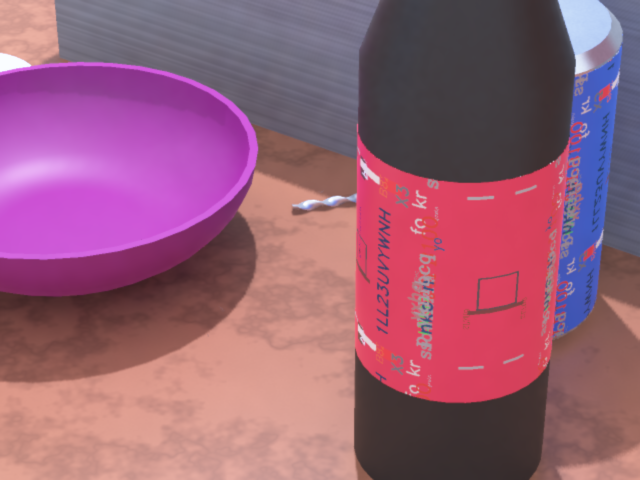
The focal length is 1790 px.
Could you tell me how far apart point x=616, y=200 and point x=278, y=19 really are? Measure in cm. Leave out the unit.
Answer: 15.5
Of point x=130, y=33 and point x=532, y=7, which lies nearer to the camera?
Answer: point x=532, y=7
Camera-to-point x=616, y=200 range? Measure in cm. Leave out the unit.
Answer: 65.5
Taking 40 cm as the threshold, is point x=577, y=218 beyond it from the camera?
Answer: Yep.
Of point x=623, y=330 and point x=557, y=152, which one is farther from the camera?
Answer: point x=623, y=330
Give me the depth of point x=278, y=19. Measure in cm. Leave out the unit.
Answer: 70.9
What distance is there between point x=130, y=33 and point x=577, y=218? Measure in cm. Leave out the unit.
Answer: 25.3
